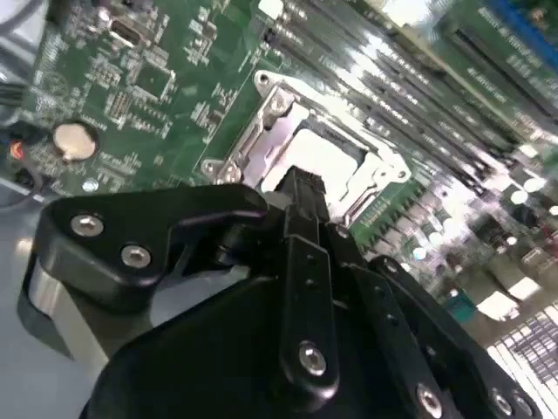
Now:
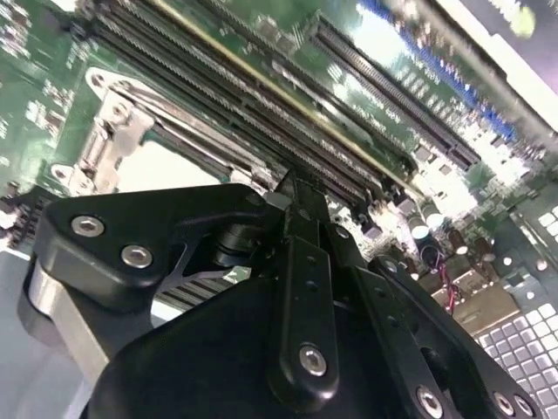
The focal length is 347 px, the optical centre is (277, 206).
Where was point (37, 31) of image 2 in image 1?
[220, 42]
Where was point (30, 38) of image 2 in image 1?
[212, 48]
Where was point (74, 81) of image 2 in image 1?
[241, 82]
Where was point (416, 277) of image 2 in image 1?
[513, 240]
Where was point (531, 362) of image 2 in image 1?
out of view
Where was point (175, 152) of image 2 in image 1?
[322, 138]
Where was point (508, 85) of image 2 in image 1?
out of view
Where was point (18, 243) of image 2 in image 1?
hidden
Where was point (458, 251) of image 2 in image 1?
[549, 211]
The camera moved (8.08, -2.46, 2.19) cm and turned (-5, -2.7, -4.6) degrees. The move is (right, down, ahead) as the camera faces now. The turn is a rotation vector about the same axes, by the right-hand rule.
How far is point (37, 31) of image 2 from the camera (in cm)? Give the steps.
In image 1: (220, 42)
Lens distortion: small
Corrected for the turn = (220, 42) rotated by (5, 2.7, 4.6) degrees = (249, 1)
Disparity in x = 249 - 37 = 212 px
Pixels from centre = 249 - 277 = -28 px
Depth = (focal length · move right - pixels from centre · move ahead) / disparity = (347 · 8.08 - (-28) · 2.19) / 212 = (2803.76 - (-61.32)) / 212 = 2865.08 / 212 = 13.5 cm
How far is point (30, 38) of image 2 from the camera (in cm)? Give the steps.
In image 1: (212, 48)
Lens distortion: small
Corrected for the turn = (212, 48) rotated by (5, 2.7, 4.6) degrees = (241, 7)
Disparity in x = 241 - 30 = 211 px
Pixels from centre = 241 - 277 = -36 px
Depth = (focal length · move right - pixels from centre · move ahead) / disparity = (347 · 8.08 - (-36) · 2.19) / 211 = (2803.76 - (-78.84)) / 211 = 2882.6 / 211 = 13.7 cm
